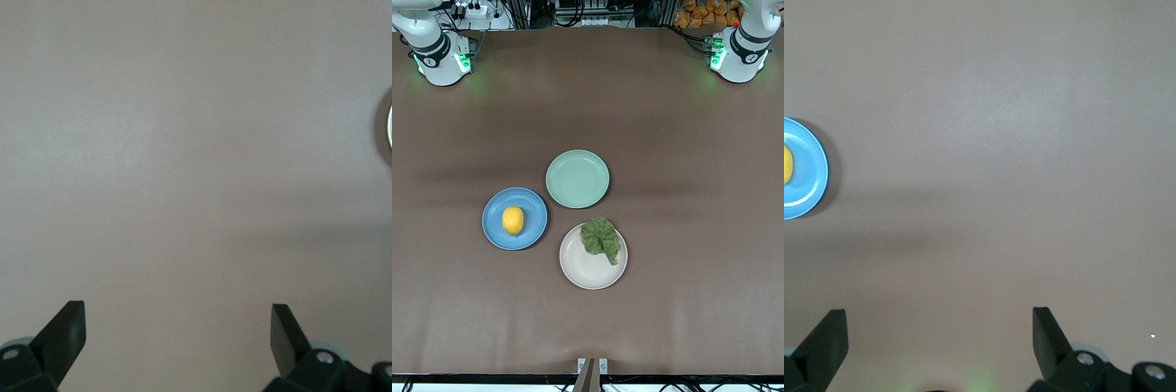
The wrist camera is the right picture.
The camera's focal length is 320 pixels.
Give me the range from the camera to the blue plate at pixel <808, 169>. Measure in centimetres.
59.3cm
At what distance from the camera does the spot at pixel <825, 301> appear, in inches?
25.5in
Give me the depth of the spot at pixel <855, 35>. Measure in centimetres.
57.0cm
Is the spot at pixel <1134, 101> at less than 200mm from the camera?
No
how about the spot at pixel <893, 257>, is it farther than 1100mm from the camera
No
